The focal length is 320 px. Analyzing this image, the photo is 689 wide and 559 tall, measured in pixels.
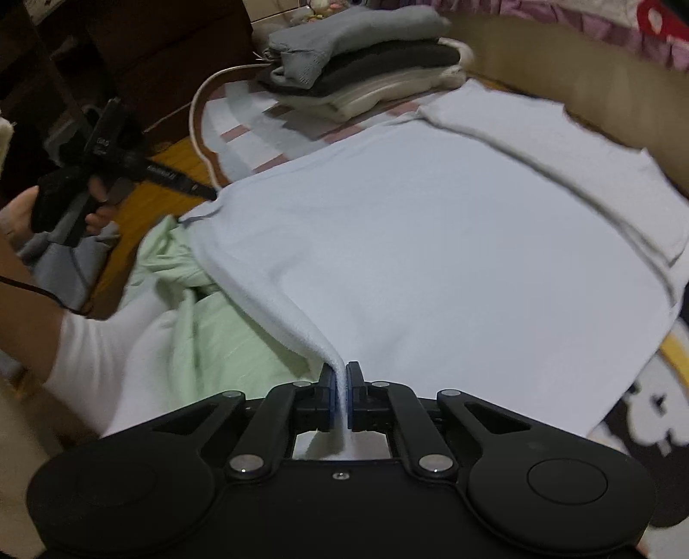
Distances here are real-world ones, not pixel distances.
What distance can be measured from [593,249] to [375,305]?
0.237 meters

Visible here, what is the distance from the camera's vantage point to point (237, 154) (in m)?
0.529

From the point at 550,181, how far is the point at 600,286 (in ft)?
0.517

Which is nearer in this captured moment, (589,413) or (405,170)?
(589,413)

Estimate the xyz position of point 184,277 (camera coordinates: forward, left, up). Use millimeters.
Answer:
(270, 144, 19)

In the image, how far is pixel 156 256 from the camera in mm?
286

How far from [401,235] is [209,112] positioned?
2.120 feet

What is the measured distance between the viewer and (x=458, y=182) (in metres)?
0.336

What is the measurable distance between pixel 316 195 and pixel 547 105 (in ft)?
1.534

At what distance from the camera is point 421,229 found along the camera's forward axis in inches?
11.99

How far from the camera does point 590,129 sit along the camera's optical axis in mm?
381

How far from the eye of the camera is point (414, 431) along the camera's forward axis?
0.070 meters

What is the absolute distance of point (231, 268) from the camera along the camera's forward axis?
247mm

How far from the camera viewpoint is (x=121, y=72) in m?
0.501

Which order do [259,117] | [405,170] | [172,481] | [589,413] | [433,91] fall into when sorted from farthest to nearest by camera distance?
[259,117] → [433,91] → [405,170] → [589,413] → [172,481]

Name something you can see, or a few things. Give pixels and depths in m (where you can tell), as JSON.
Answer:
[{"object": "light green garment", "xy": [201, 327]}, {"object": "pale blue shirt", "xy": [431, 257], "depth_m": 0.282}]

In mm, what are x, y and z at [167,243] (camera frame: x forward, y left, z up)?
(299, 183, 57)

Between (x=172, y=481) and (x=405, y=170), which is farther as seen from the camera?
(x=405, y=170)
